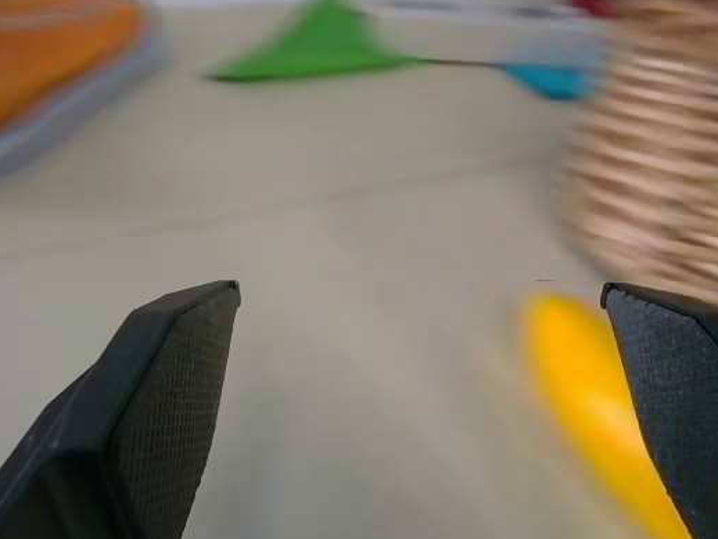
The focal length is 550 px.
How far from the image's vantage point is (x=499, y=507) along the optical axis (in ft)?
0.455

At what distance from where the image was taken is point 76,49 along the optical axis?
1.057 feet

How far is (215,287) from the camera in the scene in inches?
3.75

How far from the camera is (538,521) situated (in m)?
0.135

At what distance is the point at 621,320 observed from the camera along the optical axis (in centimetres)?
9.4

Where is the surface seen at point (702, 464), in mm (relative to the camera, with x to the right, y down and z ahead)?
(46, 26, 72)

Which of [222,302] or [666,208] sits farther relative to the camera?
[666,208]

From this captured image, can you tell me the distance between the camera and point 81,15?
347 millimetres

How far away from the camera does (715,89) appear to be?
0.164 meters

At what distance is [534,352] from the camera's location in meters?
0.171

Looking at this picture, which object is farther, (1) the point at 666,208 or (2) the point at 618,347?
(1) the point at 666,208

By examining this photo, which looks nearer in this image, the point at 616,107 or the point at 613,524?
the point at 613,524

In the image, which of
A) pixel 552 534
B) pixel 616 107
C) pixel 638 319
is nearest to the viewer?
pixel 638 319

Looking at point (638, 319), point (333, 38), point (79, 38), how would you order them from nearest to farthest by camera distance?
point (638, 319)
point (79, 38)
point (333, 38)

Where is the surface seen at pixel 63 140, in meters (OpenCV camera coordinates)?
(-0.168, -0.073, 0.311)

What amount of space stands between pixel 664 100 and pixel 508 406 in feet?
0.383

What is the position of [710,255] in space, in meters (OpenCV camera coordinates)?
(0.119, -0.005, 0.180)

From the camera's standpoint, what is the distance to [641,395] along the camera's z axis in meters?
0.089

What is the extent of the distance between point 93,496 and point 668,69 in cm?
20.0

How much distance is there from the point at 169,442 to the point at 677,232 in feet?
0.598

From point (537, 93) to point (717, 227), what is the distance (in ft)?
0.774

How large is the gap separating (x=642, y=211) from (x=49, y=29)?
33.6 centimetres

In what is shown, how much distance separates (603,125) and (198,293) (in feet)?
0.592
